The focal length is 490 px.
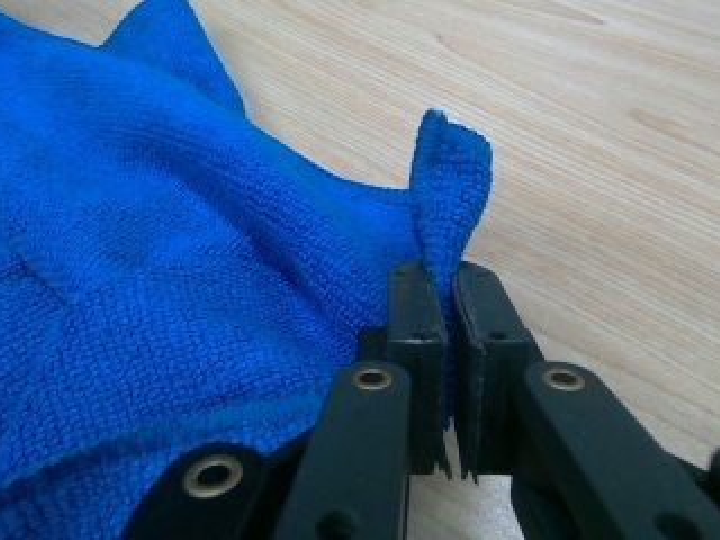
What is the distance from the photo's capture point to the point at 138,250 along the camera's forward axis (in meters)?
0.132

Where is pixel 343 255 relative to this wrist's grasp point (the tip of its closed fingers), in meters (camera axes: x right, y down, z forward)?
(-0.021, -0.010, 0.001)

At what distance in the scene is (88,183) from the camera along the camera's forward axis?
15.3 centimetres

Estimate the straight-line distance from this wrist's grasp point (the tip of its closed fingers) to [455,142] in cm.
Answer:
3.7

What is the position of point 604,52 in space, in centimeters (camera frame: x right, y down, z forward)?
(10.4, -9.3, 20.1)

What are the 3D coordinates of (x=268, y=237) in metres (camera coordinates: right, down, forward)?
(-0.023, -0.008, 0.125)

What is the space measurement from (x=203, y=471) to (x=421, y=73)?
187mm

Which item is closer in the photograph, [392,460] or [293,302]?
[392,460]

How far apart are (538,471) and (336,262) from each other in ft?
0.208

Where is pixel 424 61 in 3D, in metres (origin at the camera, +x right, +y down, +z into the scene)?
(0.028, -0.089, 0.208)

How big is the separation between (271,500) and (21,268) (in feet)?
0.390

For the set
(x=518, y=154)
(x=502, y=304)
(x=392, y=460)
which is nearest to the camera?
(x=392, y=460)

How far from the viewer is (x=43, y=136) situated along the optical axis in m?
0.169

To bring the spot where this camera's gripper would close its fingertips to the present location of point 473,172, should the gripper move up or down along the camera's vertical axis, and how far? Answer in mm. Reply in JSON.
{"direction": "up", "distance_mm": 29}

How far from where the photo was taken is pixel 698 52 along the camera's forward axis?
19.5 centimetres

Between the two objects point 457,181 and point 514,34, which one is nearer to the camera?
point 457,181

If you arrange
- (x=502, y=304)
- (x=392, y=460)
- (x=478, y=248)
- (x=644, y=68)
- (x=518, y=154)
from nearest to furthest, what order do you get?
1. (x=392, y=460)
2. (x=502, y=304)
3. (x=478, y=248)
4. (x=518, y=154)
5. (x=644, y=68)

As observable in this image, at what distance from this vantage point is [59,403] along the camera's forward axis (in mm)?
98

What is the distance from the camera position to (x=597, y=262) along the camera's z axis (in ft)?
0.469

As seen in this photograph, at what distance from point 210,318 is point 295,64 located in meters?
0.147

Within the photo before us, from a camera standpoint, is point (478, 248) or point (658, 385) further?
point (478, 248)

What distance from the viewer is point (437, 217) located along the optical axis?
10.7cm

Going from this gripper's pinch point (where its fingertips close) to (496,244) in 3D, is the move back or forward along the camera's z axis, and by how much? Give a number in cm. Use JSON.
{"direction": "forward", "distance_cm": 3.9}

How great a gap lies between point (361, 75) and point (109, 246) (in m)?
0.125

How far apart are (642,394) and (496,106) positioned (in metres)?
0.119

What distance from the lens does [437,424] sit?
76mm

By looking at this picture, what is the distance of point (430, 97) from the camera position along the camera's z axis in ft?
0.637
